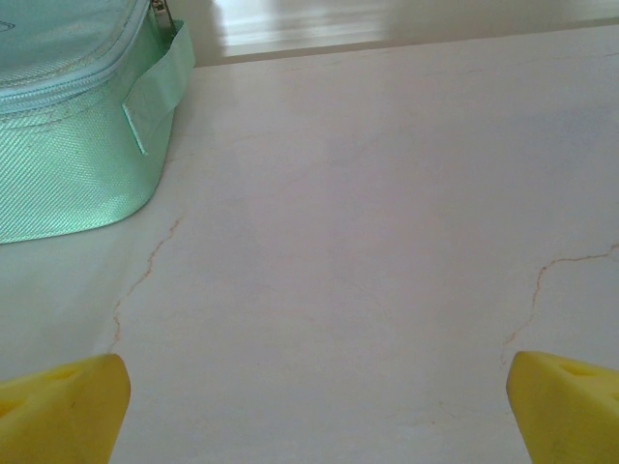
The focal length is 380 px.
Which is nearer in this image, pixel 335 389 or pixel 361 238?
pixel 335 389

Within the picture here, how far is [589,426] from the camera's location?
0.07 meters

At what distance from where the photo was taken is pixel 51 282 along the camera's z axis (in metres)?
0.21

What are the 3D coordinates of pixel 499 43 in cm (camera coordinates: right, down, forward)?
(19.8, -19.7, 39.3)

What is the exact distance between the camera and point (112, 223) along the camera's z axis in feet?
0.77

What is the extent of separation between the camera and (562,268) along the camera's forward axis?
19.8 cm

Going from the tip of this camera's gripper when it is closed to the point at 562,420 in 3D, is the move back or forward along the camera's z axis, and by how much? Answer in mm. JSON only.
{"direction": "back", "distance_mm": 19}

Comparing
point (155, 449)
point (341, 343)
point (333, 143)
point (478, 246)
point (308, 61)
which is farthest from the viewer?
point (308, 61)

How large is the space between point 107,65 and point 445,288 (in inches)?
8.18

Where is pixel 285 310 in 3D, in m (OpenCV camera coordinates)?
(-0.012, 0.039, 0.189)

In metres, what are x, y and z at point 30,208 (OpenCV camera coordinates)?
(-0.157, -0.013, 0.211)

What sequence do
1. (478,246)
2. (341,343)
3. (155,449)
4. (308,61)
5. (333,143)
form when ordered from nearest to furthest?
1. (155,449)
2. (341,343)
3. (478,246)
4. (333,143)
5. (308,61)

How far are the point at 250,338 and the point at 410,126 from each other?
0.673 ft

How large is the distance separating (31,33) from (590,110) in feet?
1.31

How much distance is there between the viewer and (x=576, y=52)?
0.37 metres

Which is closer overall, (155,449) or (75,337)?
(155,449)

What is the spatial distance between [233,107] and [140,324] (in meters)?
0.21

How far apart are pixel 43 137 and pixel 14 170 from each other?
26mm

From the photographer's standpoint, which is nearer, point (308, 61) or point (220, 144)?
point (220, 144)

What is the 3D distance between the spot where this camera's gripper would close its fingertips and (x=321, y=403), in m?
0.07

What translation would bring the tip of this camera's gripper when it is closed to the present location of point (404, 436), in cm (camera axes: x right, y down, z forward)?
(3.5, 4.5, 5.4)

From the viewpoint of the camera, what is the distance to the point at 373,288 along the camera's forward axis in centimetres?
19.5

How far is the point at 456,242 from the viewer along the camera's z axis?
213 mm

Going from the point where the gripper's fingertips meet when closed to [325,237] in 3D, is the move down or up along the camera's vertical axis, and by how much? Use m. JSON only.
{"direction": "up", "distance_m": 0.032}

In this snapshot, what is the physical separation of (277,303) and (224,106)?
205mm

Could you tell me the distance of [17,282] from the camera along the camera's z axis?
20.7 centimetres

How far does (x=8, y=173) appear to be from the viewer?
0.19 metres
